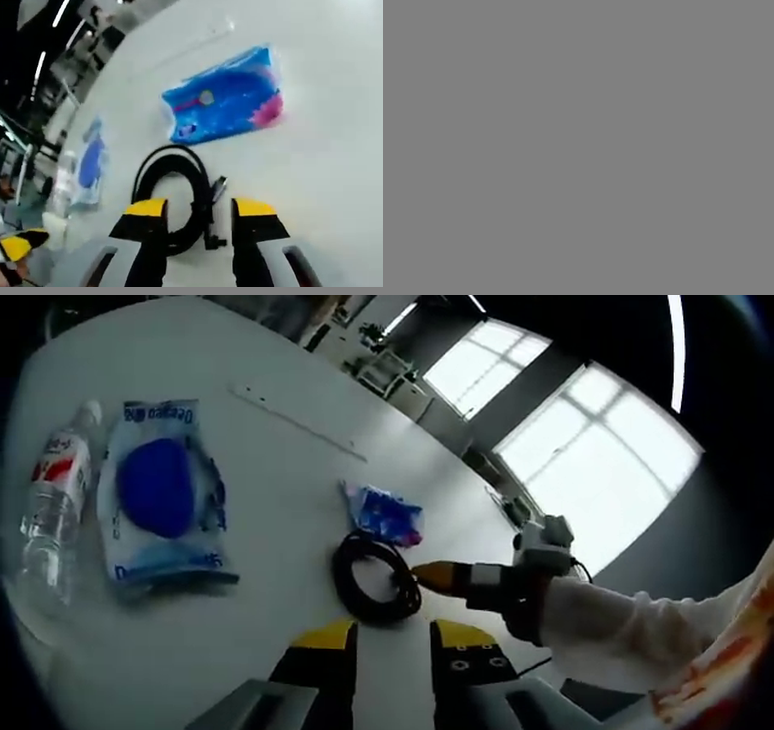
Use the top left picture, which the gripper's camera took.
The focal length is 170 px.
**The blue printed packet seen at (227, 97) is further than pixel (247, 62) by how much?**
25 mm

**Pixel (197, 19) is further than pixel (210, 198) by how much?**
219 mm

**Pixel (96, 168) is further than pixel (253, 126) by how much?**
146 mm

**How far is pixel (283, 83) from where the picture was taken?**
154 mm

